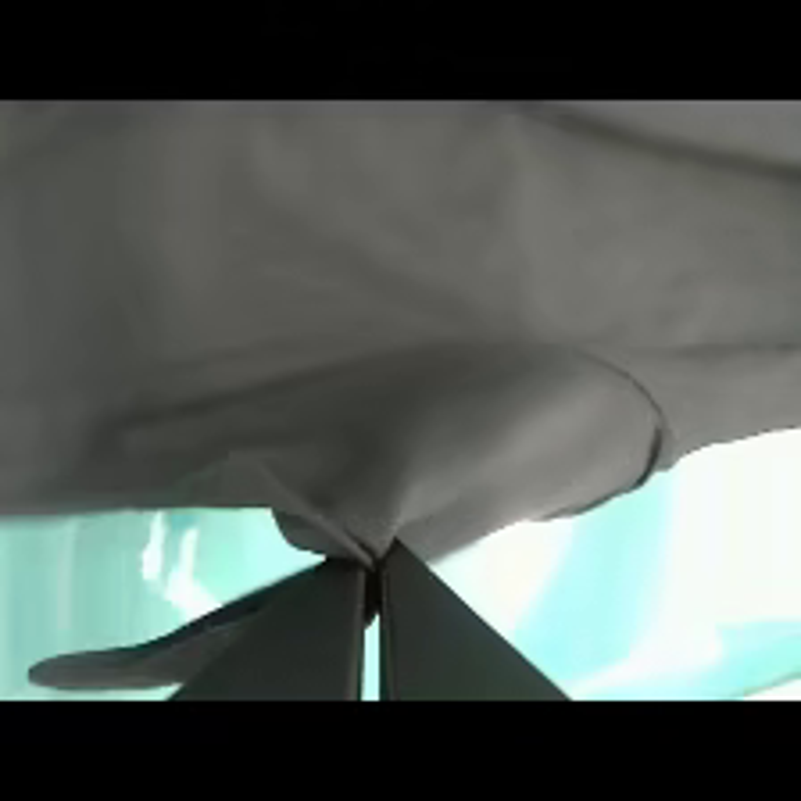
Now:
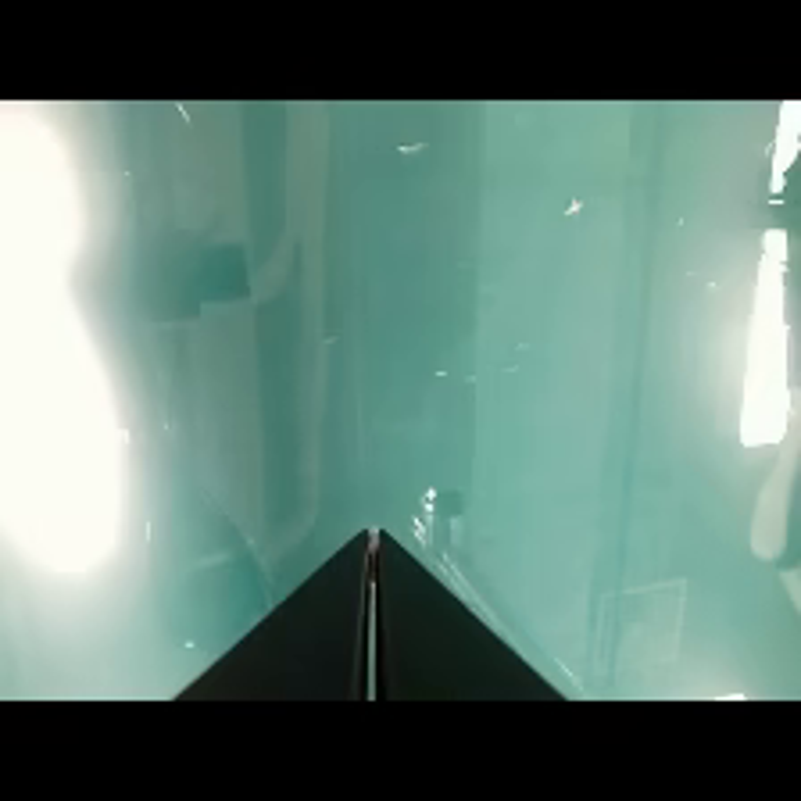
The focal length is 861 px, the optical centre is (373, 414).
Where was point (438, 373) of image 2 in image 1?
out of view
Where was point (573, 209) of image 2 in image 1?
out of view
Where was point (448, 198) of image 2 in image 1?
out of view
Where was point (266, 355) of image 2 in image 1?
out of view
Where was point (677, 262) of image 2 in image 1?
out of view
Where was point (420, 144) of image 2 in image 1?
out of view
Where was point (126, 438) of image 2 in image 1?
out of view
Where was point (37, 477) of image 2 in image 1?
out of view
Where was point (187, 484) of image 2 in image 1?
out of view
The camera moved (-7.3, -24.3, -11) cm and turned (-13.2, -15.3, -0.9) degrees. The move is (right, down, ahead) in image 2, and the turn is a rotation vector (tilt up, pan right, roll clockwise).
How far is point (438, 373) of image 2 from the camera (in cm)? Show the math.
Same point in image 1: out of view, so can't triangulate
Depth by eye ≈ 37.7 cm
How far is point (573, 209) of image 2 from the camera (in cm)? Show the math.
Same point in image 1: out of view, so can't triangulate
Depth by eye ≈ 36.8 cm
